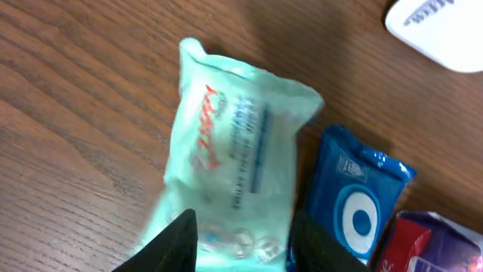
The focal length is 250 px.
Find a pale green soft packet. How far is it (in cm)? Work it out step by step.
Pixel: (230, 173)
Edge pixels: (170, 148), (295, 178)
Apparent size = sqrt((295 - 170)^2 + (178 - 148)^2) = 129 px
True size: about 6.7 cm
Depth = focal length * true size / apparent size = 250 * 6.7 / 129 = 13.0 cm
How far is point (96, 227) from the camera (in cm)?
13.8
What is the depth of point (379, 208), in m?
0.13
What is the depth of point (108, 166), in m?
0.14
